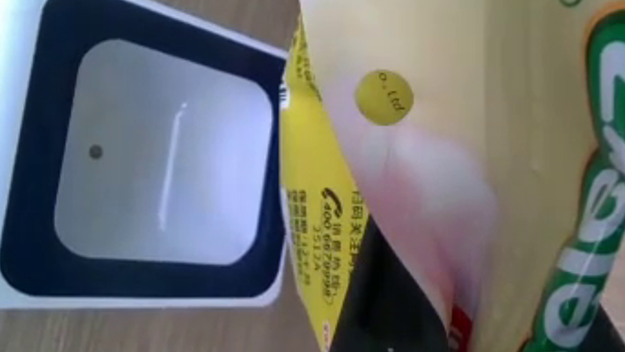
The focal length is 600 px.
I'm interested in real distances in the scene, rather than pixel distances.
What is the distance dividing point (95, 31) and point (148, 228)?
56mm

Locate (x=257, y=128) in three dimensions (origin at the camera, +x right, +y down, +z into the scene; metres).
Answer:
(-0.017, -0.016, 0.202)

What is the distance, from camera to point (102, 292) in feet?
0.569

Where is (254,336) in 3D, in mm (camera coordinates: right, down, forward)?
(-27, 78, 293)

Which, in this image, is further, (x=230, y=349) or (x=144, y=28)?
(x=230, y=349)

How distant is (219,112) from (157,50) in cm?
2.6

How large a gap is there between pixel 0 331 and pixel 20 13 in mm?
116

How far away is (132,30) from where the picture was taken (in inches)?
6.93

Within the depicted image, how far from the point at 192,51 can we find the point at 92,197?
5.2cm

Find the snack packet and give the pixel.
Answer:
(503, 135)

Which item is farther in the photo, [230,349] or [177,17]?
[230,349]

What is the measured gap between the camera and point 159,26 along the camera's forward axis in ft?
0.592

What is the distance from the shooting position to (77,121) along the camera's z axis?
0.169 meters

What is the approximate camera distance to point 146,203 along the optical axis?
18.1cm

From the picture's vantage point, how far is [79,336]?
0.777 feet

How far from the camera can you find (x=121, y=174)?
6.94 inches

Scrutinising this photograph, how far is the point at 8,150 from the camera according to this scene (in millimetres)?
160
